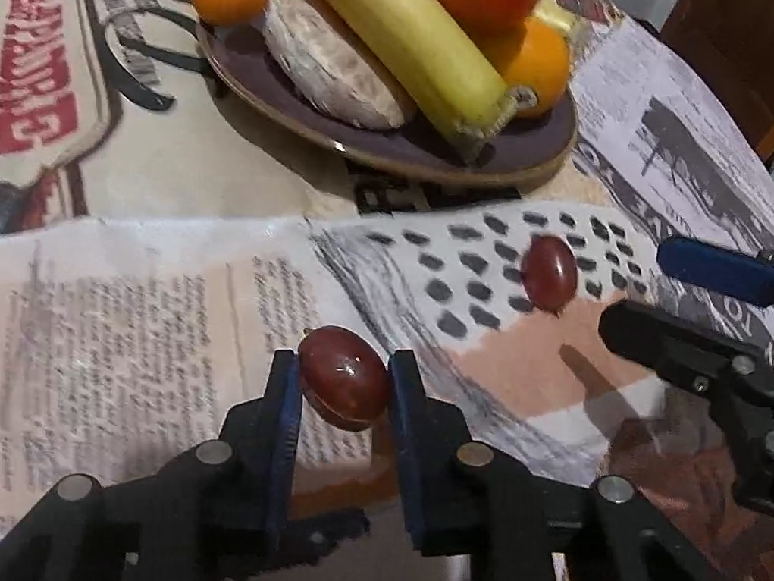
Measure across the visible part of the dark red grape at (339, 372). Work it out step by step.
True size: about 3.1 cm
Edge pixels: (308, 331), (376, 422)
Size in the image = sqrt((376 - 308)^2 + (422 - 331)^2) = 114 px
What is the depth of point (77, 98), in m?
0.167
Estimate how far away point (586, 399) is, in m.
0.142
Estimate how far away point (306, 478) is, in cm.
11.5
